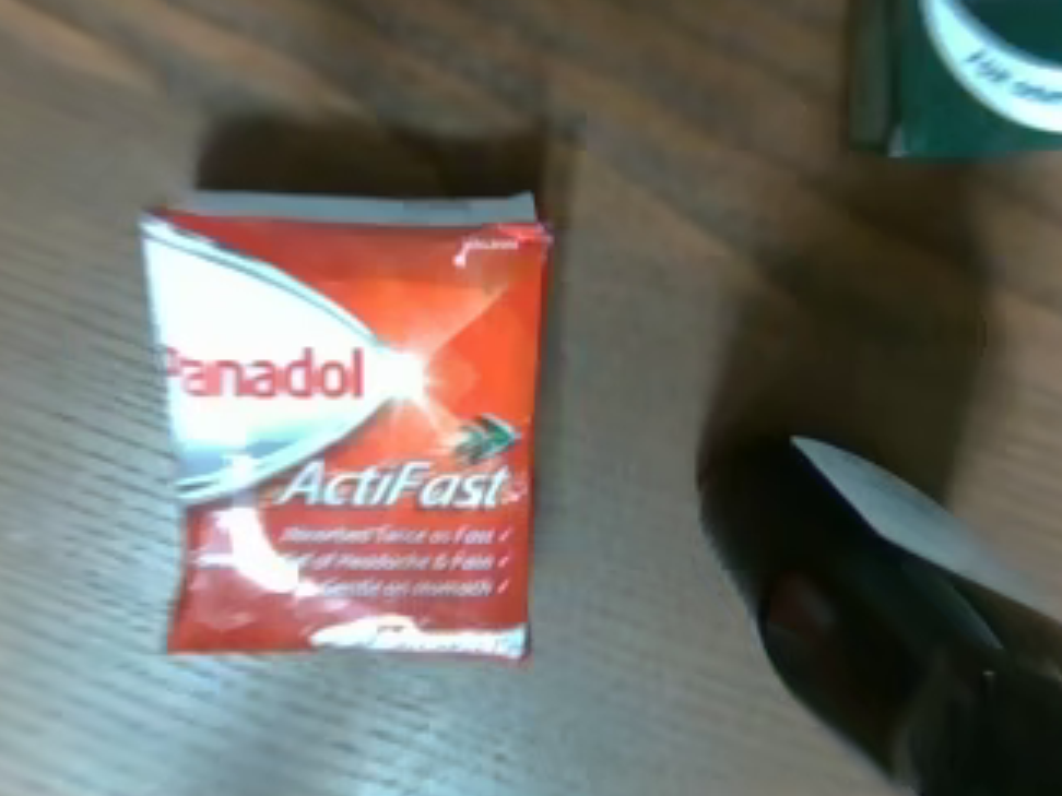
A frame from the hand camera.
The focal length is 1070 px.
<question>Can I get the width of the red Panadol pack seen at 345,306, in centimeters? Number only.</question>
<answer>6.4</answer>
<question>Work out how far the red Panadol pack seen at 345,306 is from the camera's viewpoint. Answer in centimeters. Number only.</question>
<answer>18.6</answer>
